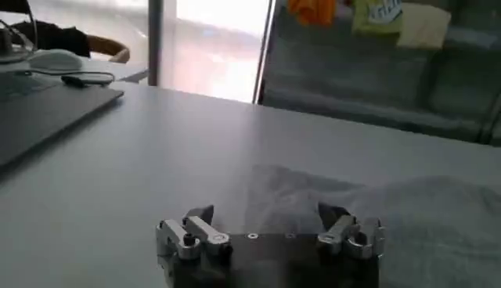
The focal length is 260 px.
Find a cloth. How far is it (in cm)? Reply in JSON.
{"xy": [315, 13], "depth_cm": 98.4}
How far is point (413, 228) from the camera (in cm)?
25.2
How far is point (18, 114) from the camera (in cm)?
31.6
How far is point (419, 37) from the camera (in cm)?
102.1
